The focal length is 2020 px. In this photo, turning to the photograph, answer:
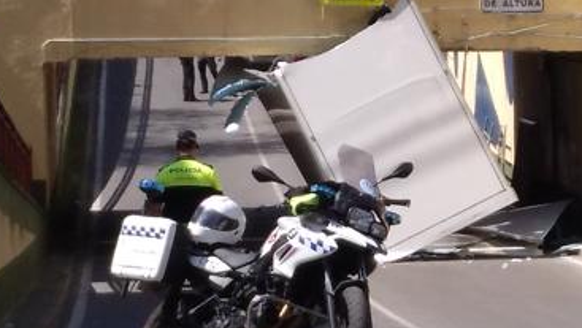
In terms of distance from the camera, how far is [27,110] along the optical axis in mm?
26967

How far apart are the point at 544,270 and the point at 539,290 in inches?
72.0

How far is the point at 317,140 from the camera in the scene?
989 inches

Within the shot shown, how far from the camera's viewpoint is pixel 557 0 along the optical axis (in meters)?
26.8

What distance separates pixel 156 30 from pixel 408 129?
3701 mm

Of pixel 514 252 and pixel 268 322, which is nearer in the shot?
pixel 268 322

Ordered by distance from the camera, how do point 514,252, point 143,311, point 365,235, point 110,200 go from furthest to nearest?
point 110,200 → point 514,252 → point 143,311 → point 365,235

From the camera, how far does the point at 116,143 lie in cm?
4063

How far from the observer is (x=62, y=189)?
3427cm

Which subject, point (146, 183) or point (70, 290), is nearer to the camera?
point (146, 183)

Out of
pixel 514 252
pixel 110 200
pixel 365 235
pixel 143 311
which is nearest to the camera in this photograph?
pixel 365 235

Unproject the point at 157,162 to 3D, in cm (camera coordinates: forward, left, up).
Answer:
(3828, 251, 3)

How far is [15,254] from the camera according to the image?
21.6m

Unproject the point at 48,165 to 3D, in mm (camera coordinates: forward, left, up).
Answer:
(28010, 3339, -22)

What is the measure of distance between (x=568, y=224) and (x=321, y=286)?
53.0ft

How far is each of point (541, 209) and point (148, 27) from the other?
601 cm

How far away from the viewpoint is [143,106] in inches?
1758

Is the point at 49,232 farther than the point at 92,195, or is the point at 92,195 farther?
the point at 92,195

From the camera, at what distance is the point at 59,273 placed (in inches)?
1001

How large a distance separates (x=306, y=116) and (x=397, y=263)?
7.59ft

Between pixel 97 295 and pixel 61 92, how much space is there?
45.7ft

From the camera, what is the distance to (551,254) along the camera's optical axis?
26.0 meters

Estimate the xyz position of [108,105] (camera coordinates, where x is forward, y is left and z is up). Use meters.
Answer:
(44.59, 4.00, 1.29)
